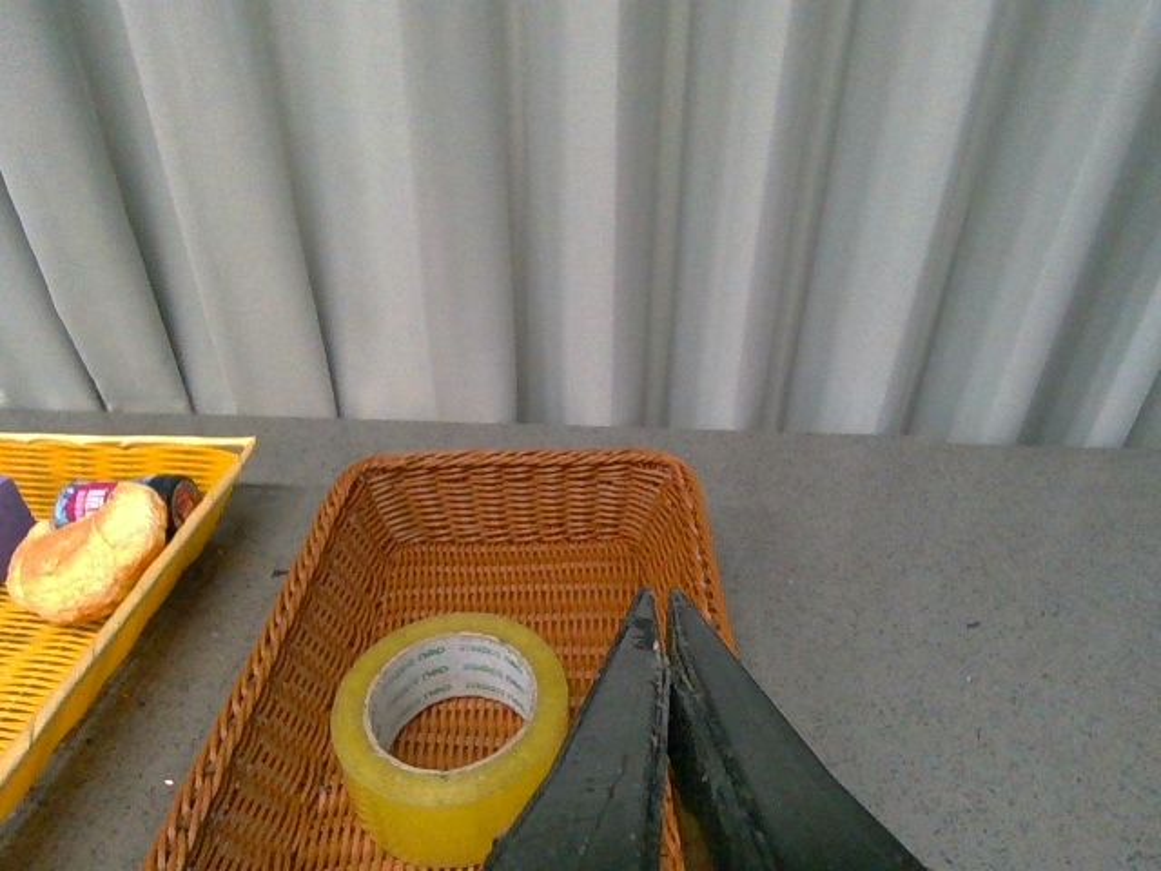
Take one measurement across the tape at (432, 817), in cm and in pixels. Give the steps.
Actual size ≈ 11.5 cm
Opposite edges: (368, 831), (519, 624)
Apparent size = √((519 − 368)² + (831 − 624)²) = 256 px
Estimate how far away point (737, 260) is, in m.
0.602
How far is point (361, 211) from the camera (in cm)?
58.9
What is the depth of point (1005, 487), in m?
0.601
